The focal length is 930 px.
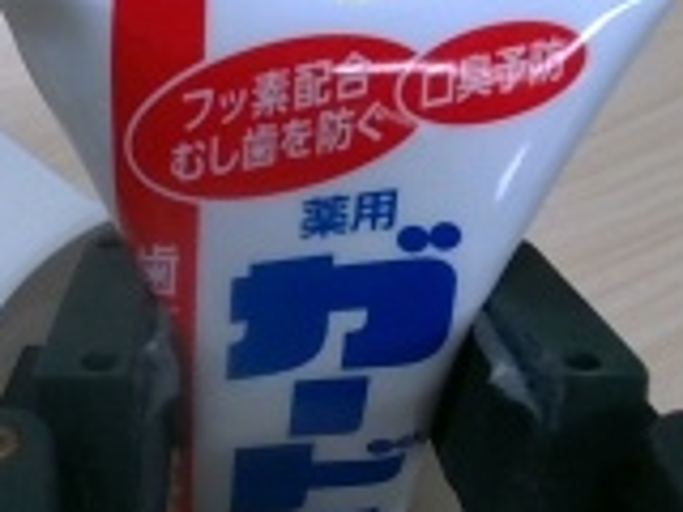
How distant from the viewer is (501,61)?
0.240 ft

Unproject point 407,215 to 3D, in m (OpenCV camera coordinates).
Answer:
(0.005, -0.003, 0.078)

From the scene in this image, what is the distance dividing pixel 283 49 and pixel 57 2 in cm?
1.8

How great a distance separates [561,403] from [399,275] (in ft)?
0.05

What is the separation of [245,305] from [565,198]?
0.21m

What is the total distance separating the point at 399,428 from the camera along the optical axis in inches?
3.54

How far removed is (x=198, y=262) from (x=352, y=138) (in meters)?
0.02

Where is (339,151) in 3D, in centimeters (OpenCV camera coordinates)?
(0.0, -0.8, 7.4)

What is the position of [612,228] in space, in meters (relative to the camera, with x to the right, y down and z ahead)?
(0.075, -0.008, 0.273)

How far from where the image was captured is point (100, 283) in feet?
0.29

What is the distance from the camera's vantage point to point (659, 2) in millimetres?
75

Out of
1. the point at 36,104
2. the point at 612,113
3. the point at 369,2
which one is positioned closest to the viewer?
the point at 369,2

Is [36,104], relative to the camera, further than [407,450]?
Yes

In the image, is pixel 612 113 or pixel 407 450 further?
pixel 612 113

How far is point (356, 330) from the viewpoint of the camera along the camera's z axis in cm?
8.3

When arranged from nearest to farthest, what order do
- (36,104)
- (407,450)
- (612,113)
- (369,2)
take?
(369,2) → (407,450) → (36,104) → (612,113)

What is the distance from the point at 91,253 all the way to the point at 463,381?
43 mm

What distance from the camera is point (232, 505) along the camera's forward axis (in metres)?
0.09

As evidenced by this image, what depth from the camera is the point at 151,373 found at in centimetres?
7.7

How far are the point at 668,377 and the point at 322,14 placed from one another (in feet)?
0.67

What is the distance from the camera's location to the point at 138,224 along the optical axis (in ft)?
0.25

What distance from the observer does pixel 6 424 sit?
71mm

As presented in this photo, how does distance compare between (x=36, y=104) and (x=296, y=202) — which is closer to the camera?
(x=296, y=202)
